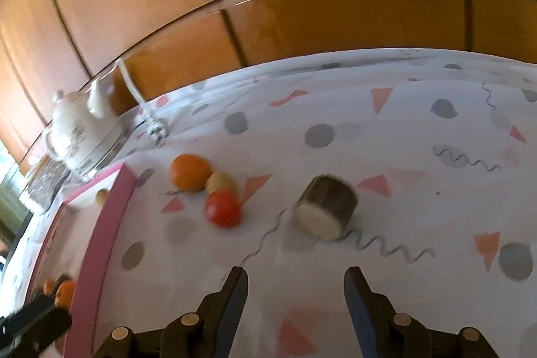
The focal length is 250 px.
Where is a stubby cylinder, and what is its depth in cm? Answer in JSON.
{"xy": [327, 209], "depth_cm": 14.2}
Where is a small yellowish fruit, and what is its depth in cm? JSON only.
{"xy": [221, 183], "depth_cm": 19.5}
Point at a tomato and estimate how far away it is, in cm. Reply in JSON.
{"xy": [223, 209], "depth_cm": 17.4}
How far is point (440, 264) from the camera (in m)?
0.128
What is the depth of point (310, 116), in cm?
24.5
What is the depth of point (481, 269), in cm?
11.6
